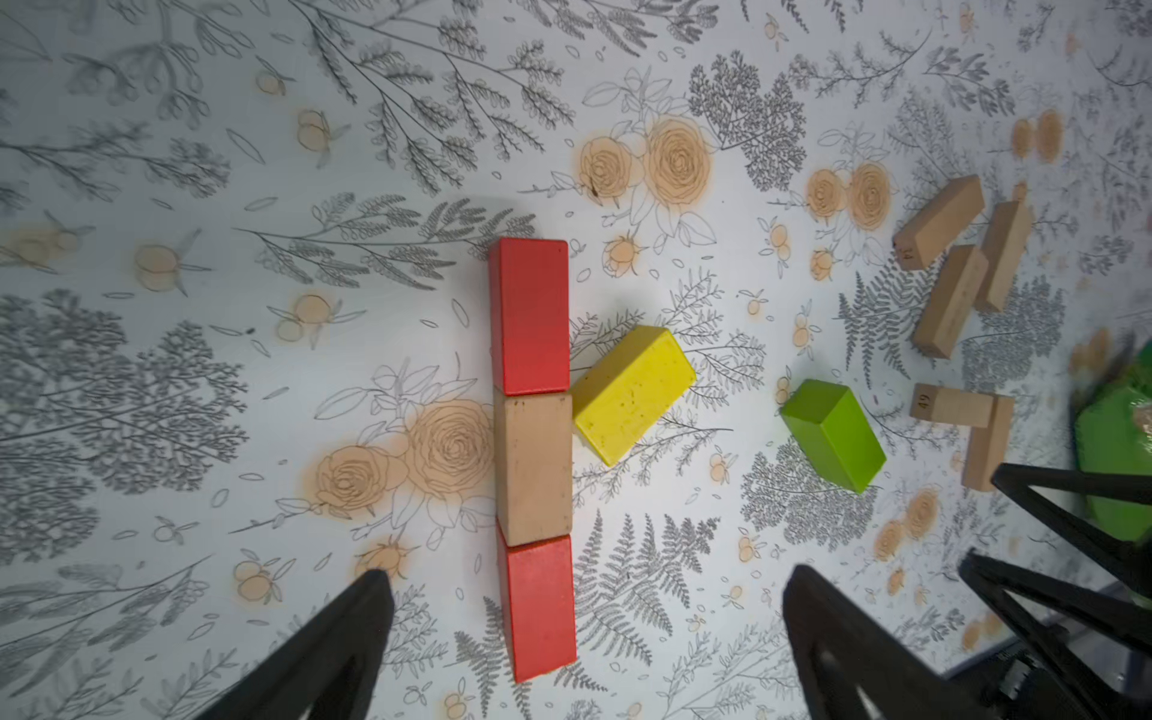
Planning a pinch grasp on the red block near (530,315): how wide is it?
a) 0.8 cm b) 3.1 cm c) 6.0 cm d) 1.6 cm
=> b
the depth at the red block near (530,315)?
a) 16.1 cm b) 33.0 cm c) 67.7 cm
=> a
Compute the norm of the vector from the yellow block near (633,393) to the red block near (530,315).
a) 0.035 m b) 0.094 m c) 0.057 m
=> c
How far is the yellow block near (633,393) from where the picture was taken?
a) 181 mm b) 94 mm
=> a
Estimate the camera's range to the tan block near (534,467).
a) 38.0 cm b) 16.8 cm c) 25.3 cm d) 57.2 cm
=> b
